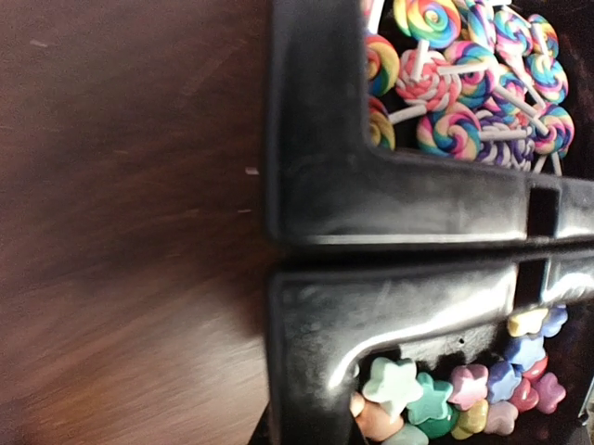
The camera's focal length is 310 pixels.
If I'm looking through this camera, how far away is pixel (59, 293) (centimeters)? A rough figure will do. about 13 cm
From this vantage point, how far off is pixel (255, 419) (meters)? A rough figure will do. about 0.18 m
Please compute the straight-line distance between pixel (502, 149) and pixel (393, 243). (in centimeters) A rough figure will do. about 11 cm
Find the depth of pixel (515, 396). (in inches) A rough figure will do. about 5 in
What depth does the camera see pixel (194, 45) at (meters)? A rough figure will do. about 0.14 m
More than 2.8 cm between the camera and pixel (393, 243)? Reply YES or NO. YES
